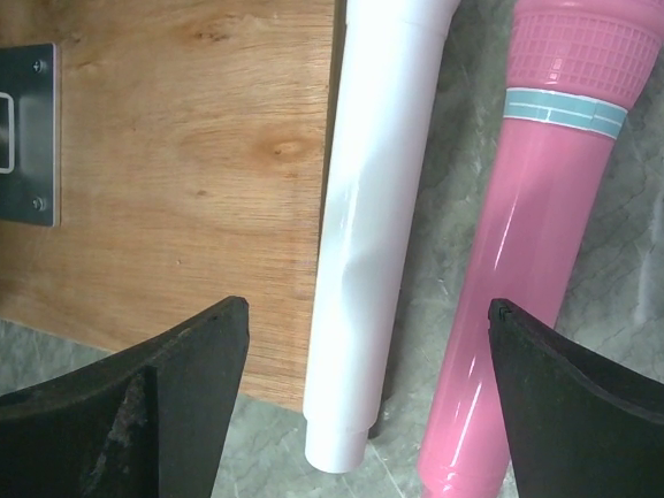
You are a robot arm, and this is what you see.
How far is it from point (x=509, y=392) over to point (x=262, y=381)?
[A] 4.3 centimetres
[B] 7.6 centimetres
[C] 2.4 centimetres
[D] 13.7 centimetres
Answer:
[D]
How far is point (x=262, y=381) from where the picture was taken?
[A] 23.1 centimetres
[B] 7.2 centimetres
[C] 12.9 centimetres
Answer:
[A]
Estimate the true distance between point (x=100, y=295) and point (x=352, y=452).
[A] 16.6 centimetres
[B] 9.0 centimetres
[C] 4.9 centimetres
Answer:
[A]
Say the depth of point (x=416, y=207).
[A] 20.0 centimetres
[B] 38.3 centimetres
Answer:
[A]
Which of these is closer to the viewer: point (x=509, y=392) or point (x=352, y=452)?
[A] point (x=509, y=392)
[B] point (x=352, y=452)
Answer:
[A]
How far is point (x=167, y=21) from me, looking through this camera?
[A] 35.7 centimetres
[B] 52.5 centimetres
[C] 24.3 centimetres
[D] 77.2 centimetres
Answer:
[C]
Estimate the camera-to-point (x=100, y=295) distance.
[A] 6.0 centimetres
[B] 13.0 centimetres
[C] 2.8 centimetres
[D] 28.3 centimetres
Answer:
[D]
